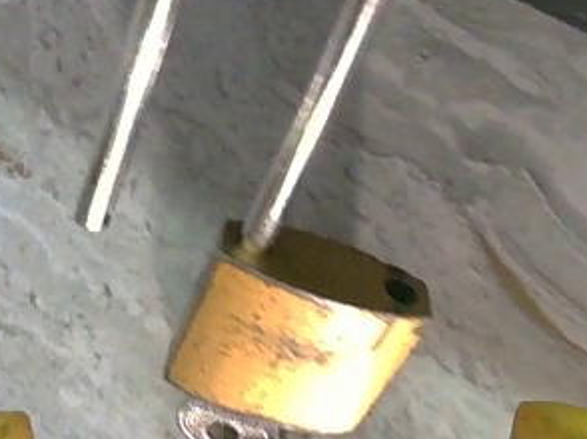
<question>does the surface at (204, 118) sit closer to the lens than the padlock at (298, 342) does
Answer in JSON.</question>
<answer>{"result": false}</answer>
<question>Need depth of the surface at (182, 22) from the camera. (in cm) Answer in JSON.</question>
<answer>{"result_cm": 12.6}</answer>
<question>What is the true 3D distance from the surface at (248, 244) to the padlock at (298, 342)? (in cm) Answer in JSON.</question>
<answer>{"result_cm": 1.4}</answer>
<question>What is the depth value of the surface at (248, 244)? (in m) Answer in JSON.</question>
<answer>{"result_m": 0.101}</answer>
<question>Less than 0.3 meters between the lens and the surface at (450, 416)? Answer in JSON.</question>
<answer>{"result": true}</answer>
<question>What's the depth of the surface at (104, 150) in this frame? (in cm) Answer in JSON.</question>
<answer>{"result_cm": 8.6}</answer>
